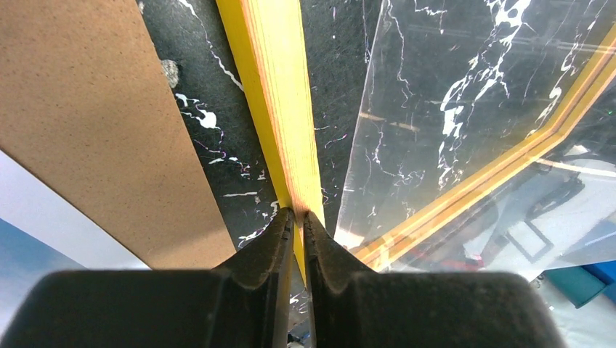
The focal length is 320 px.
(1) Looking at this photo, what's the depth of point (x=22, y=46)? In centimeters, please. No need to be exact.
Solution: 7 centimeters.
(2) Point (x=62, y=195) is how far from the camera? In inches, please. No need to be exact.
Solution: 4 inches, roughly.
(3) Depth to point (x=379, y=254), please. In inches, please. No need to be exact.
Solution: That's 11 inches.
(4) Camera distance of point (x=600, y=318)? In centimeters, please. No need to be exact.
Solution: About 206 centimeters.
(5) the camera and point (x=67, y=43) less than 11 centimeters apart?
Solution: Yes
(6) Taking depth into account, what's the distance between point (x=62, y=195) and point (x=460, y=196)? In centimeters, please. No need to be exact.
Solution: I'd say 32 centimeters.
